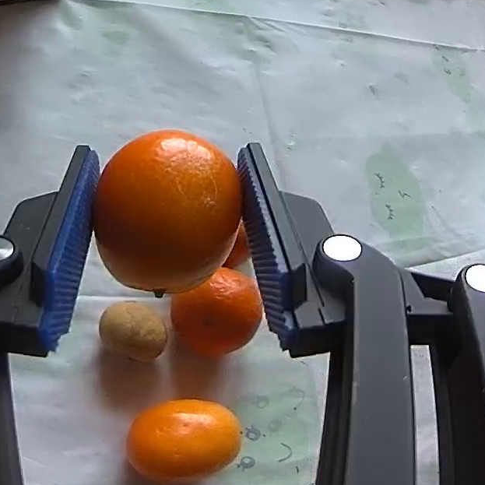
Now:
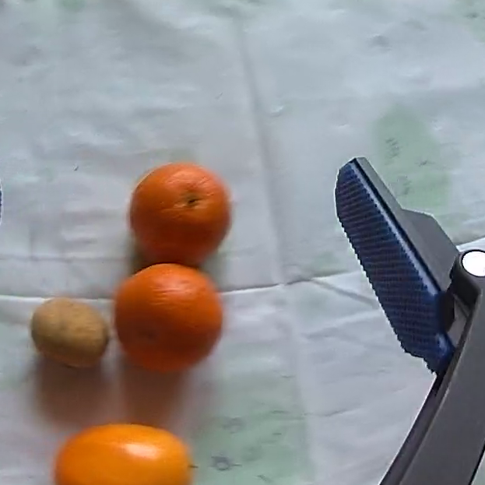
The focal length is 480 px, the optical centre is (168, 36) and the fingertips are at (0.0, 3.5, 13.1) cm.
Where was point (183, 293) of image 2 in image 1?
[237, 289]
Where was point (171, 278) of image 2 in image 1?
[226, 277]
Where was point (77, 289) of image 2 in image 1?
[133, 291]
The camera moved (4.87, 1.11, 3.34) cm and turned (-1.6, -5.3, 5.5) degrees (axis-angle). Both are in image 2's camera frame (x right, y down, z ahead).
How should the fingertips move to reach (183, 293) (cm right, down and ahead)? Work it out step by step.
In image 1: (237, 289)
Lens distortion: too large to triangulate
Depth: about 13.9 cm
Right of the camera: about 0.5 cm
Down from the camera: about 8.3 cm
From the fingertips = (right, down, depth) - fingertips = (0.5, 8.3, 13.9) - (0.0, 3.5, 13.1) = (0.5, 4.8, 0.8) cm
If I closed now, would that point be between the fingertips? no
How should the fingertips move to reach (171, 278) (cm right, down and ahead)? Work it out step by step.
In image 1: (226, 277)
Lens distortion: too large to triangulate
Depth: about 14.4 cm
Right of the camera: about 0.1 cm
Down from the camera: about 8.0 cm
From the fingertips = (right, down, depth) - fingertips = (0.1, 8.0, 14.4) - (0.0, 3.5, 13.1) = (0.1, 4.5, 1.3) cm
If I closed now, would that point be between the fingertips? no
